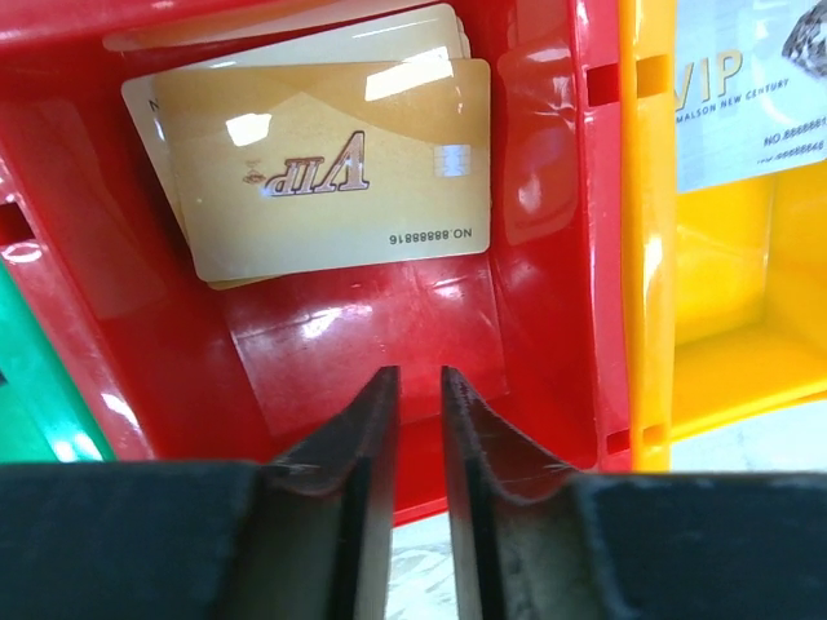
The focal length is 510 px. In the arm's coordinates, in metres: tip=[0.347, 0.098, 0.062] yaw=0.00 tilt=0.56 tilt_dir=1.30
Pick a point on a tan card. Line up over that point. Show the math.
Tan card: pixel (312, 167)
Spot straight below the gripper: (399, 326)
Offset right in the image ~ -0.028 m
Offset up in the image ~ 0.059 m
Image right, in the arm's axes = (cos(yaw), sin(yaw)) = (cos(0.00), sin(0.00)) = (1.000, 0.000)
Image up, in the arm's axes = (-sin(yaw), cos(yaw)) = (0.000, 1.000)
Move = offset right * image right + offset up * image up = -0.028 * (1.000, 0.000) + 0.059 * (0.000, 1.000) = (-0.028, 0.059) m
New position = tip + move = (0.347, 0.098) + (-0.028, 0.059) = (0.319, 0.157) m
Length of the move = sqrt((-0.028)**2 + 0.059**2) = 0.065 m
Lined up before the move (within 0.02 m)? 0.065 >= 0.02, so no
